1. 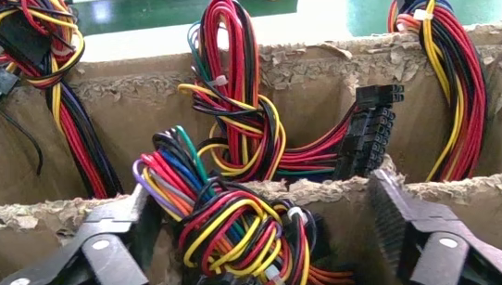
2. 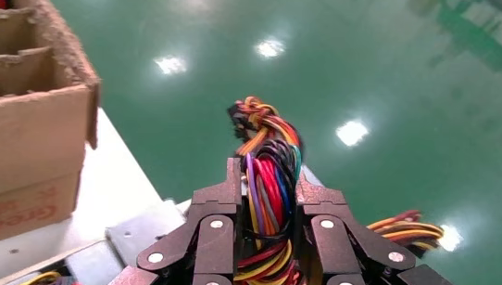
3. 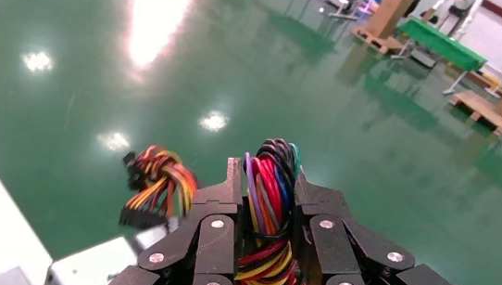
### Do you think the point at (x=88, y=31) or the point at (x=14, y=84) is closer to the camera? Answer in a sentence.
Looking at the point at (x=88, y=31) and the point at (x=14, y=84), the camera sits closer to the point at (x=14, y=84).

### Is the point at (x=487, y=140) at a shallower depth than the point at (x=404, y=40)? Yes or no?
Yes

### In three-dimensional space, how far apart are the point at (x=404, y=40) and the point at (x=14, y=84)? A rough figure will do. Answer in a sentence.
The distance separating the point at (x=404, y=40) and the point at (x=14, y=84) is roughly 214 in.

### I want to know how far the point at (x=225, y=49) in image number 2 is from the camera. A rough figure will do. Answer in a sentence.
From where the picture was taken, the point at (x=225, y=49) in image number 2 is about 96 in away.

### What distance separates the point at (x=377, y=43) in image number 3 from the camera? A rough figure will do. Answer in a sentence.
In camera coordinates, the point at (x=377, y=43) in image number 3 has a depth of 237 in.

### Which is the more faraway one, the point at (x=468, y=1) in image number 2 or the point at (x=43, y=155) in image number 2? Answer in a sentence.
Out of the point at (x=468, y=1) in image number 2 and the point at (x=43, y=155) in image number 2, the one further from the camera is the point at (x=468, y=1) in image number 2.

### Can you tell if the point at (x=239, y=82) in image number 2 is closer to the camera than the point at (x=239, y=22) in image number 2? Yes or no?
Yes

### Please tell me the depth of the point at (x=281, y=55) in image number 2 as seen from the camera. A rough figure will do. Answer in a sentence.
The point at (x=281, y=55) in image number 2 appears at a camera distance of 105 in.

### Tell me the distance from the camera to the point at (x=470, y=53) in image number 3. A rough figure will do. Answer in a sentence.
The point at (x=470, y=53) in image number 3 lies at roughly 200 in from the camera.

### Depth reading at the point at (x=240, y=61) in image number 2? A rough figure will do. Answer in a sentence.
The z-distance from the camera to the point at (x=240, y=61) in image number 2 is 96 in.

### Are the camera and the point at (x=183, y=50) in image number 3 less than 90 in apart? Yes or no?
No

